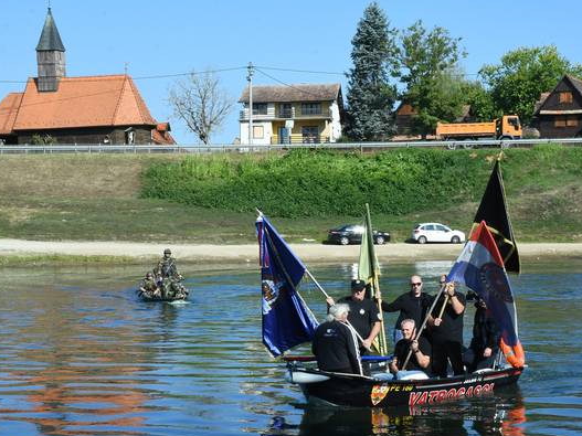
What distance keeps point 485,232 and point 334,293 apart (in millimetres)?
17403

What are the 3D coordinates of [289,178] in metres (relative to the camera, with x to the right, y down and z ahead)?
(-0.09, -3.04, 70.44)

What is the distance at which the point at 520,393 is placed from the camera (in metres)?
17.9

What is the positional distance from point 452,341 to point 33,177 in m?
61.8

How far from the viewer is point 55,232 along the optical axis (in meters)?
55.0

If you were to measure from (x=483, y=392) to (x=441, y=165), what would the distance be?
5545cm

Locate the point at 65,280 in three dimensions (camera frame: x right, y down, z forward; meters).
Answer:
(-9.75, 2.73, 39.84)

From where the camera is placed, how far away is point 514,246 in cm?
1764

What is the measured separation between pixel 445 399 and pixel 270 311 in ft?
12.2

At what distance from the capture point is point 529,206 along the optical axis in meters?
62.7

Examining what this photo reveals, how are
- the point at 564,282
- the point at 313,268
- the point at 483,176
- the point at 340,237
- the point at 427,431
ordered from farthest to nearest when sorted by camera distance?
the point at 483,176
the point at 340,237
the point at 313,268
the point at 564,282
the point at 427,431

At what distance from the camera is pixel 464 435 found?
1469 cm

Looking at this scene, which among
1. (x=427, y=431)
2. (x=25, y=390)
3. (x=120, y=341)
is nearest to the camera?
(x=427, y=431)

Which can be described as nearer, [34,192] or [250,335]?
[250,335]

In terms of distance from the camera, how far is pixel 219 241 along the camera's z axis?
5546 centimetres

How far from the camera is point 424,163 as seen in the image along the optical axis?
72.2 m

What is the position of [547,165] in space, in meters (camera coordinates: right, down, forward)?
(19.37, -4.01, 69.95)

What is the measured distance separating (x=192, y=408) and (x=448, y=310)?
4.99 metres

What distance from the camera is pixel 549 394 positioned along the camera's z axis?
17909mm

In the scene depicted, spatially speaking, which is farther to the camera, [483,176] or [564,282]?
[483,176]

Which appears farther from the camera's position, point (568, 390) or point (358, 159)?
point (358, 159)

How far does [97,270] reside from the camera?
44593mm

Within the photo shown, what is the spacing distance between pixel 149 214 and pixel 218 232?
6.56 metres
